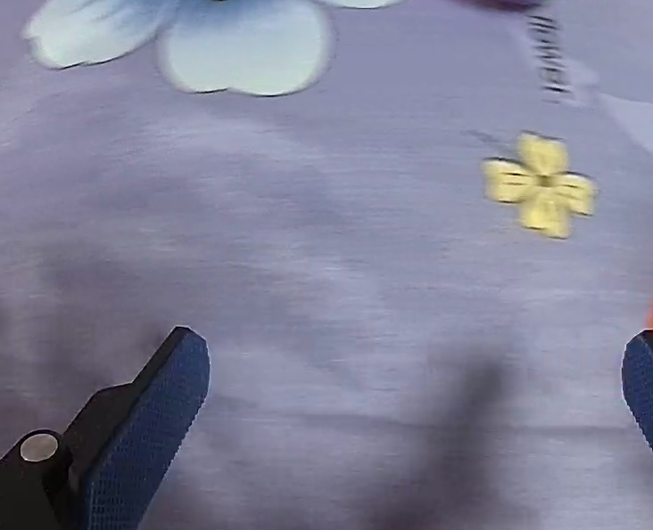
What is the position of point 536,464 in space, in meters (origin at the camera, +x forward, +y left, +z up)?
(0.141, -0.057, -0.059)

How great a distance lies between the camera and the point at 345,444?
0.137 meters

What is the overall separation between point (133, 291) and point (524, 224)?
0.398 ft

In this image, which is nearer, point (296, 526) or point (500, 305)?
point (296, 526)

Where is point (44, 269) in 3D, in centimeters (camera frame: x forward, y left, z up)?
(14.2, 8.1, -0.4)

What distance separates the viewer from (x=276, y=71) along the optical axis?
7.02 inches

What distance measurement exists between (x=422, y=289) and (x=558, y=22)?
14.8cm

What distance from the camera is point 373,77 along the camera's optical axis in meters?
0.183

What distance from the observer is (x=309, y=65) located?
0.182m

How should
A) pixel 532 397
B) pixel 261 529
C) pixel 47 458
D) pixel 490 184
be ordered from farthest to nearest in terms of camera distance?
pixel 490 184, pixel 532 397, pixel 261 529, pixel 47 458

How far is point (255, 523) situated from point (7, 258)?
0.327 ft

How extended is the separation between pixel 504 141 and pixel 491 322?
0.221ft

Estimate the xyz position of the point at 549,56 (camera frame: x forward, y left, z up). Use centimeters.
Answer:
(20.1, -9.2, 8.6)

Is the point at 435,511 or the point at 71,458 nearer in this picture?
the point at 71,458

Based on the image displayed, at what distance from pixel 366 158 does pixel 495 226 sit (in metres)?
0.047

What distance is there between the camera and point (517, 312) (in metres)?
0.158

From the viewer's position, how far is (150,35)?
0.582 ft

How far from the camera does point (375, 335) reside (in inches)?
5.89

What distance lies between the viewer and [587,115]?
7.56 inches

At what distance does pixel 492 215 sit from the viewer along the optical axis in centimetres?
16.9

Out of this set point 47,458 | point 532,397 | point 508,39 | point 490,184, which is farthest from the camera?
point 508,39

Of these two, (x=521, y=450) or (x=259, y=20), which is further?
(x=259, y=20)

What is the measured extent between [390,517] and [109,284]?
0.315 feet
